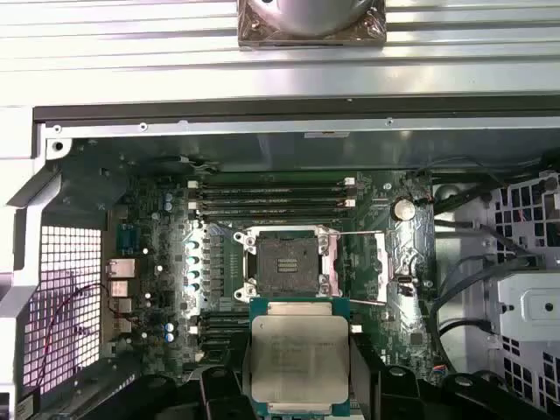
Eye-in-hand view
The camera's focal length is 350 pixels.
What is the depth value of the motherboard @ (157, 263) in millimeters?
336 millimetres
Measure the cpu @ (300, 359) to the motherboard @ (157, 263), straight line. Report lengths in millimeters.
223 millimetres
the depth at the spot at (144, 208) in millimeters?
342 millimetres
How far does the cpu @ (300, 359) lie from the point of view of this shot in millimeters?
154 millimetres
Between the spot at (118, 164) and the spot at (164, 64), which is at greater depth?
the spot at (164, 64)
Work out how far the spot at (144, 208) is from the spot at (202, 17). Report lengths in millimeters.
222 millimetres
Of the two, the spot at (101, 28) and the spot at (422, 350), which is closest to the camera?
the spot at (422, 350)
